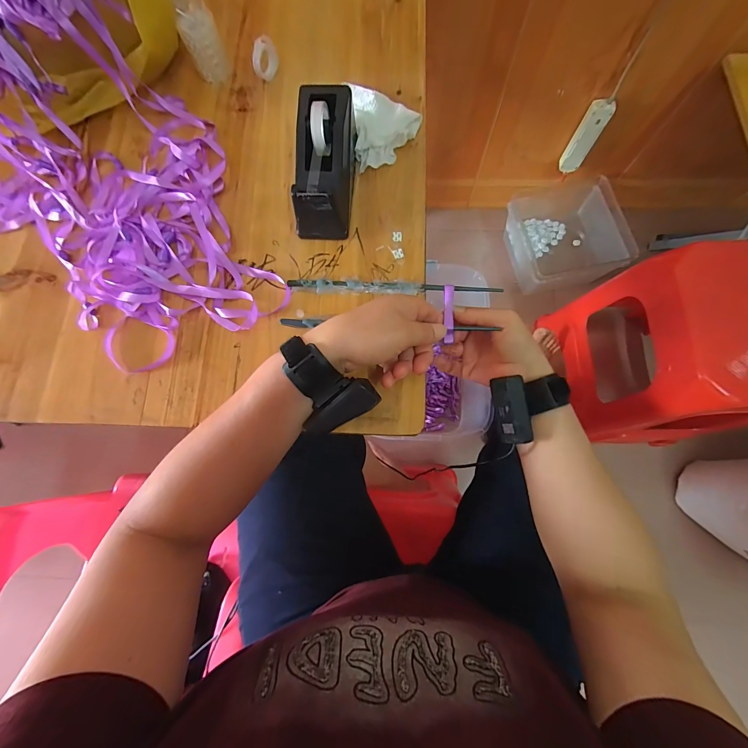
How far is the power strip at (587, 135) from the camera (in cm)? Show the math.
Edge pixels: (610, 97), (561, 172)
True span ≈ 24.8 cm
Span in pixels = sqrt((610 - 561)^2 + (172 - 97)^2) = 90 px
Focal length ≈ 340 px
Depth = focal length * true span / span in pixels = 340 * 24.8 / 90 = 93.7 cm
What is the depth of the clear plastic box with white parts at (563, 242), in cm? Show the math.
Edge pixels: (508, 253), (625, 218)
True span ≈ 40.0 cm
Span in pixels = sqrt((625 - 508)^2 + (253 - 218)^2) = 122 px
Depth = focal length * true span / span in pixels = 340 * 40.0 / 122 = 111.5 cm
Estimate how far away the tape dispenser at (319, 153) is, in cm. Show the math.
Edge pixels: (327, 84), (320, 239)
True span ≈ 17.1 cm
Span in pixels = sqrt((327 - 320)^2 + (239 - 84)^2) = 155 px
Depth = focal length * true span / span in pixels = 340 * 17.1 / 155 = 37.5 cm
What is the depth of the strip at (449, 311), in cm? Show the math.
Edge pixels: (448, 285), (448, 344)
True span ≈ 6.5 cm
Span in pixels = 344 - 285 = 59 px
Depth = focal length * true span / span in pixels = 340 * 6.5 / 59 = 37.5 cm
